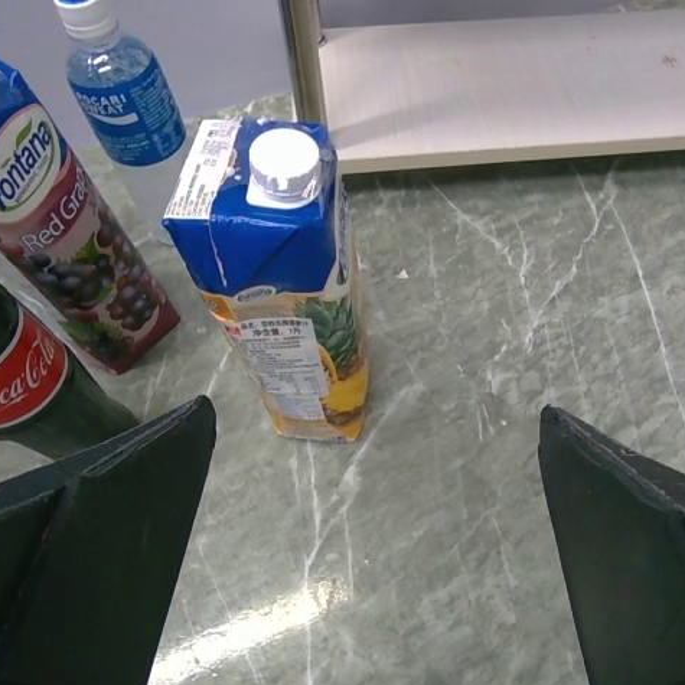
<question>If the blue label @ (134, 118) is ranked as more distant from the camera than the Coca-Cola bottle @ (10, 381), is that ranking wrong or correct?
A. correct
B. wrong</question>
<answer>A</answer>
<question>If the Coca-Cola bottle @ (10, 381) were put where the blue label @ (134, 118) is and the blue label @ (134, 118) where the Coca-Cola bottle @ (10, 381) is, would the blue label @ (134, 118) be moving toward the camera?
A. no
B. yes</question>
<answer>B</answer>
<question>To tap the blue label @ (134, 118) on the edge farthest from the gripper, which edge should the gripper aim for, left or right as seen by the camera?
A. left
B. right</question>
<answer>A</answer>
